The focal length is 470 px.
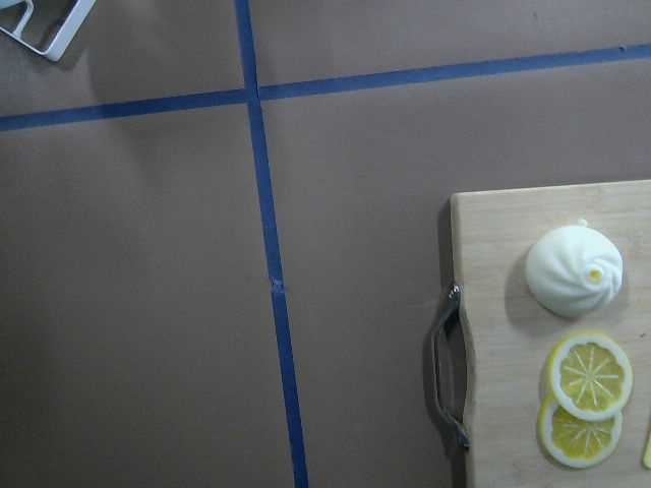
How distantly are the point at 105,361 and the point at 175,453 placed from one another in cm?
8.3

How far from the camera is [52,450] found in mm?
335

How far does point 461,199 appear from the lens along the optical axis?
325mm

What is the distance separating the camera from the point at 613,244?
325mm

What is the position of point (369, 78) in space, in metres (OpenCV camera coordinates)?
(0.031, -0.119, 0.334)

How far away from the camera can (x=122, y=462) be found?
1.103 feet

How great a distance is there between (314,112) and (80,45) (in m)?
0.17

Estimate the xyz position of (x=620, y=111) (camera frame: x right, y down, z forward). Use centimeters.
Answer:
(21.2, -9.7, 33.8)

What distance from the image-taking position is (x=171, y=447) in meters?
0.34

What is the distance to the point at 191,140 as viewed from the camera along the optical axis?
332 mm

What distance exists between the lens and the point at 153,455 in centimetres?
33.7

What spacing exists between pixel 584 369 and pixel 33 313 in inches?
15.10

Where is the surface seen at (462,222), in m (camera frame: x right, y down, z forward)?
(0.093, -0.017, 0.323)

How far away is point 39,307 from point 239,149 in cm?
17.9

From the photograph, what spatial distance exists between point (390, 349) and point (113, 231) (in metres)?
0.21

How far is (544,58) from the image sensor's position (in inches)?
13.24

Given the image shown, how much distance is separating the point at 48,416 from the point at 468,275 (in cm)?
31.1

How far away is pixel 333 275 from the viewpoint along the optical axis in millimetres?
337
